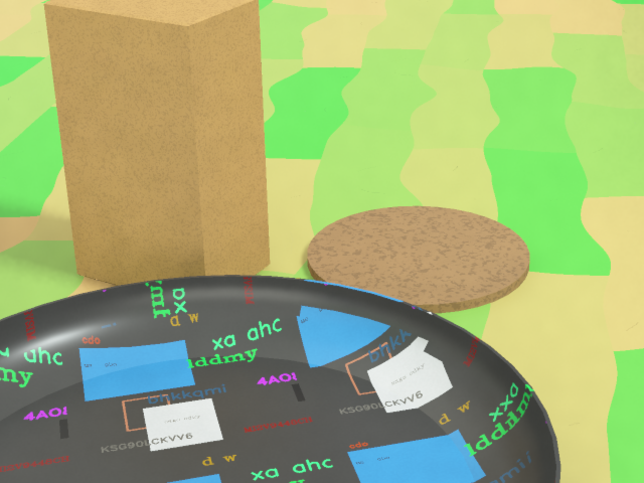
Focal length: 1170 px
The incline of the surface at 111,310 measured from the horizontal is 63 degrees.
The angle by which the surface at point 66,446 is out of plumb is 90 degrees.
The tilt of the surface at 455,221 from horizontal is 0 degrees.
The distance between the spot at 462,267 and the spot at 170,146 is 0.127 metres.
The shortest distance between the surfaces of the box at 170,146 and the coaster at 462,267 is 0.015 metres.
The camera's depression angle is 26 degrees.
